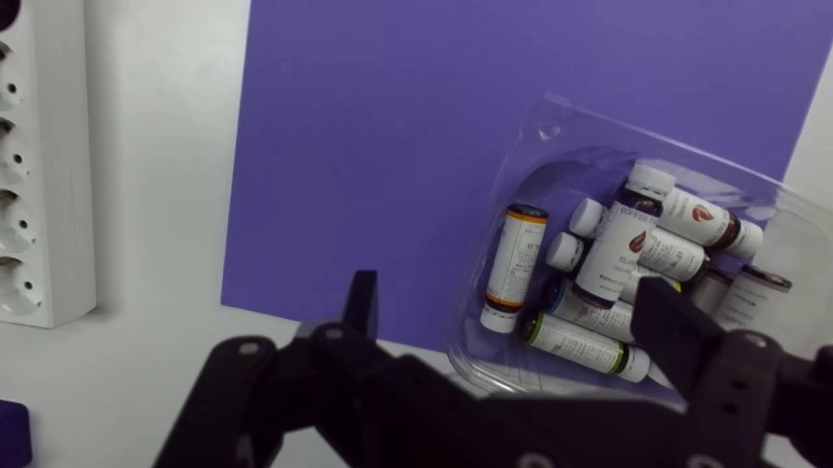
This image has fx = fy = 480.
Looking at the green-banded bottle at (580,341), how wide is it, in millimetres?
21mm
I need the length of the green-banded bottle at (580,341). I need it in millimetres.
78mm
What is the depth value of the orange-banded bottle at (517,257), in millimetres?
278mm
